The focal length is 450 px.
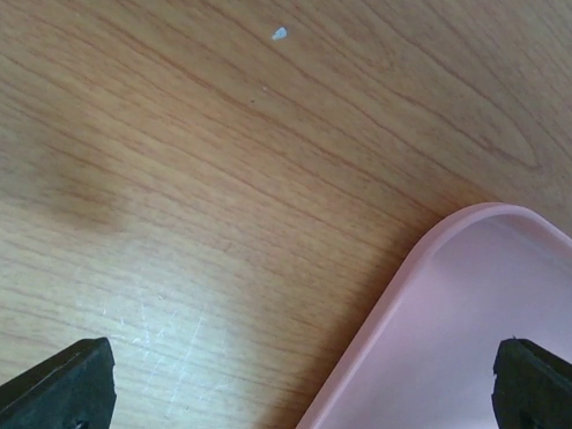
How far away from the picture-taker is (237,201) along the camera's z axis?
0.130 m

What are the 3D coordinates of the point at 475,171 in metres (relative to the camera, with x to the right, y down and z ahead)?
(0.065, -0.015, 0.153)

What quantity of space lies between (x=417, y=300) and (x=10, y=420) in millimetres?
130

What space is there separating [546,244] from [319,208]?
9.4 cm

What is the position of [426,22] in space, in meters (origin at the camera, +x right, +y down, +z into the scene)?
(0.041, -0.056, 0.128)

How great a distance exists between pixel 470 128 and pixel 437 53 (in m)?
0.029

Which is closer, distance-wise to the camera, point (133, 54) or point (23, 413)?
point (23, 413)

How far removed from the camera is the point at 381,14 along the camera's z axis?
123 mm

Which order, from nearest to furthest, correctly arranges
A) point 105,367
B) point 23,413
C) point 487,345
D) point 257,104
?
point 23,413
point 105,367
point 257,104
point 487,345

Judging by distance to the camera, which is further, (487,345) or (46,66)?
(487,345)

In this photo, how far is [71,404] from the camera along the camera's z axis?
0.268ft

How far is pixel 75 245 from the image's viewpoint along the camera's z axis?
0.120 meters

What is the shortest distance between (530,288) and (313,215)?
0.105 metres

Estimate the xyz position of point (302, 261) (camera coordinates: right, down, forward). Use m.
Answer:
(0.005, 0.015, 0.145)

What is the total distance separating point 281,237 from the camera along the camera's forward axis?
0.139 meters

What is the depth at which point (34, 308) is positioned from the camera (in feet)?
0.404

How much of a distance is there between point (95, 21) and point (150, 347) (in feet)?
0.301

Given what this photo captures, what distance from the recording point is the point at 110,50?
0.106 metres

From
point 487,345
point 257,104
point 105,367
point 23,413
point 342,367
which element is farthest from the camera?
point 487,345

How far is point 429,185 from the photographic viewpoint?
0.149 m

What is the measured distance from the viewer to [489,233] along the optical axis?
16.2cm

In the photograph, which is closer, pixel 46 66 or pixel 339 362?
pixel 46 66

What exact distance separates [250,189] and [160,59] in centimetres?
4.2
